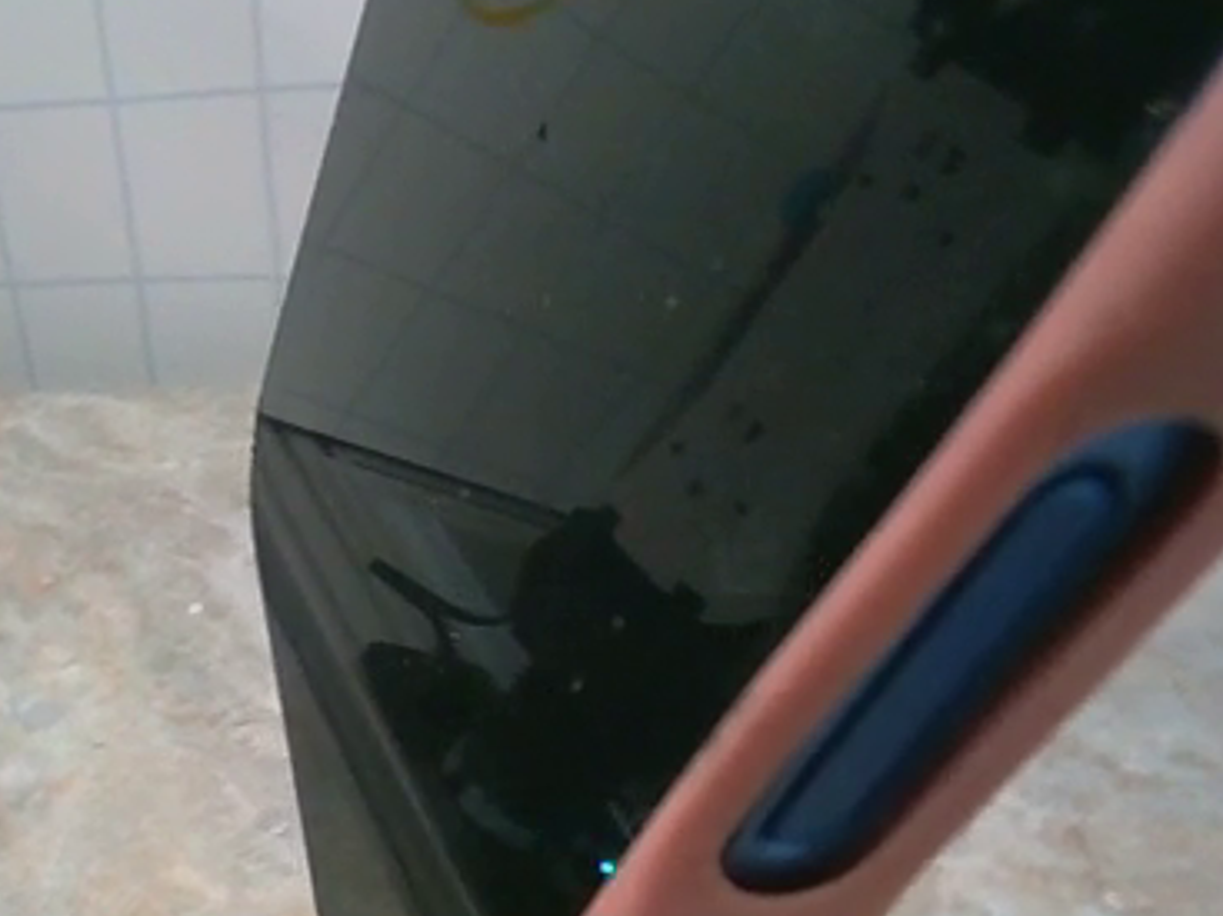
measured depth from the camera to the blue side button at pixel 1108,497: 1.7 inches.
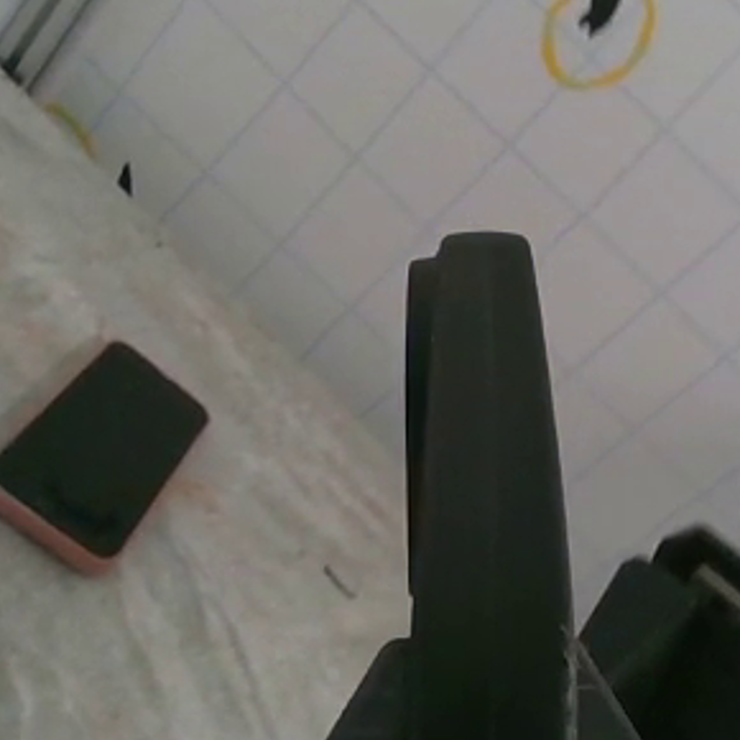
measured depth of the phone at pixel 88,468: 18.8 inches.
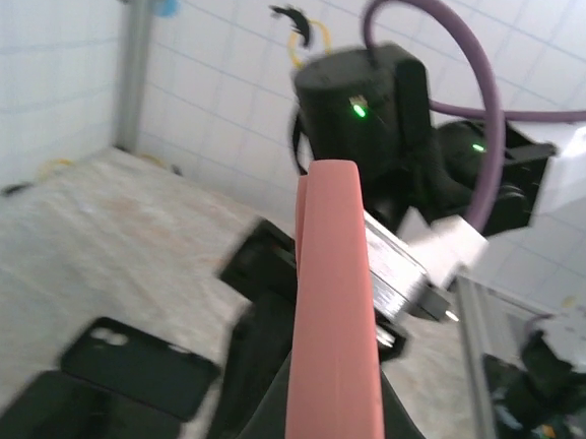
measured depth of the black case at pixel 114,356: 16.3 inches.
